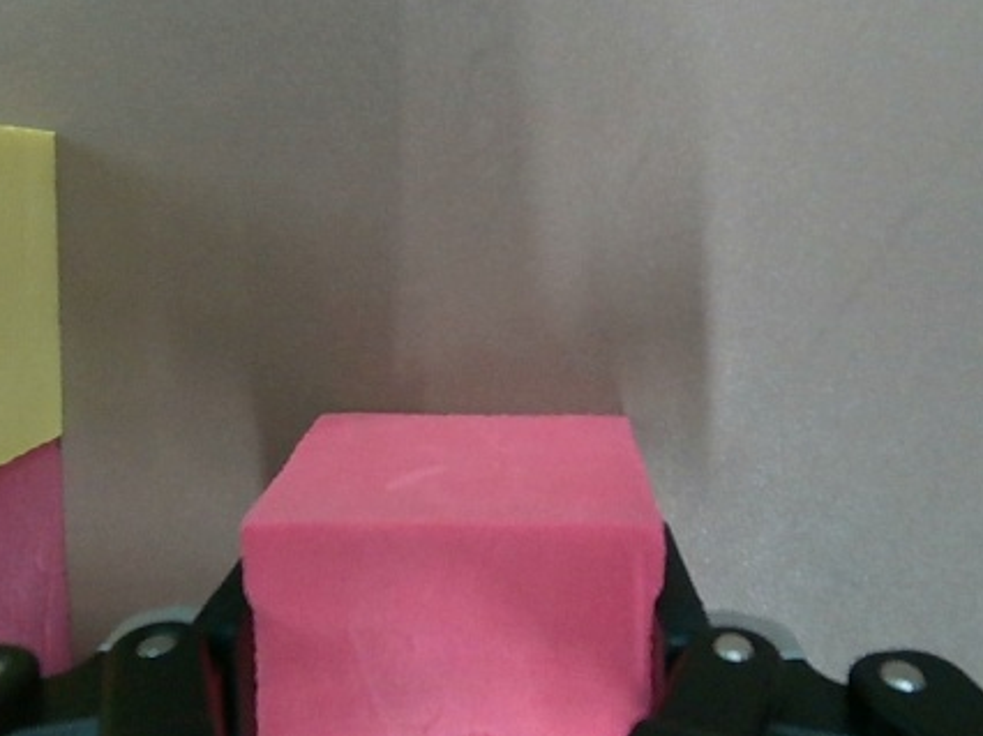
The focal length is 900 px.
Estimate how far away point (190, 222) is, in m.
0.178
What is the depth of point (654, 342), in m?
0.178
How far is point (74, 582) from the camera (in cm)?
18.5
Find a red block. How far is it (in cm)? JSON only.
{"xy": [453, 571], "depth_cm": 12.2}
